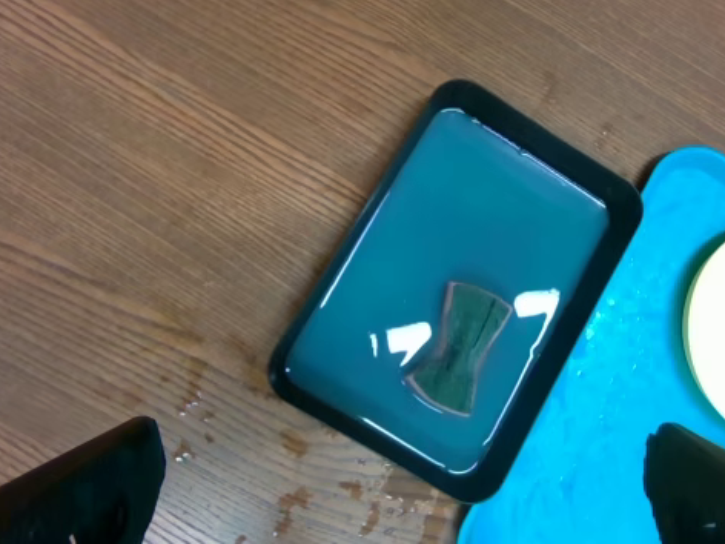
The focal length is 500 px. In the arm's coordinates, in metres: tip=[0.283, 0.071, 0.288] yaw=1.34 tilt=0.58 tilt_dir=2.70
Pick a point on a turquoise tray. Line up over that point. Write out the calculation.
Turquoise tray: at (569, 498)
Going straight down, the gripper lands at: (351, 352)
Error right in the image ≈ 0.174 m
Error up in the image ≈ -0.114 m
Image right, in the arm's axes = (cos(yaw), sin(yaw)) = (cos(1.34), sin(1.34)) = (0.229, 0.973)
Image up, in the arm's axes = (-sin(yaw), cos(yaw)) = (-0.973, 0.229)
Move = error right × image right + error up × image up = 0.174 × (0.229, 0.973) + (-0.114) × (-0.973, 0.229) = (0.151, 0.143) m
Goal = tip + move = (0.283, 0.071) + (0.151, 0.143) = (0.434, 0.214) m
Distance to move = √(0.151² + 0.143²) = 0.208 m
Lined up before the move (within 0.02 m)? 0.208 ≥ 0.02, so no
